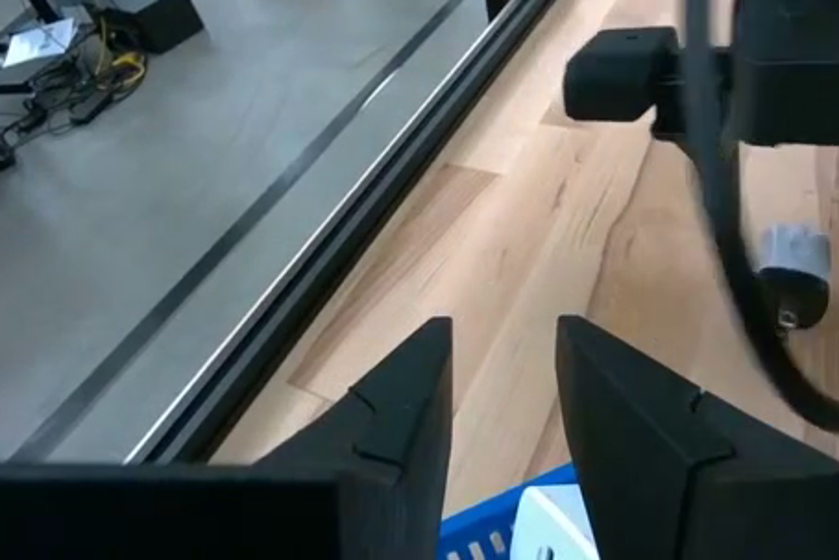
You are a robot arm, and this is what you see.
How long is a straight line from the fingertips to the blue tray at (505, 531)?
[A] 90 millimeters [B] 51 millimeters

A

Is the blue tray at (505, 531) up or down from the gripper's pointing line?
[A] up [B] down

B

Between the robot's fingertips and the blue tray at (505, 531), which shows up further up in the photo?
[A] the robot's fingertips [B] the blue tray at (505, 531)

A

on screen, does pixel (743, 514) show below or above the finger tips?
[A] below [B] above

A

